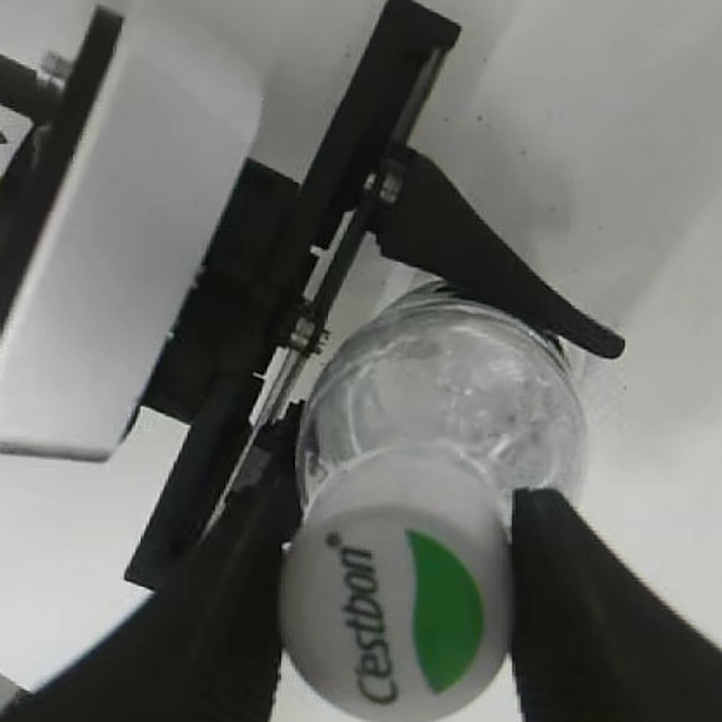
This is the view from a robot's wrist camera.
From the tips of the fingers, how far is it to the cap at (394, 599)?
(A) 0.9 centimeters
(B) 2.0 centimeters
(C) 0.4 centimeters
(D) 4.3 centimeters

B

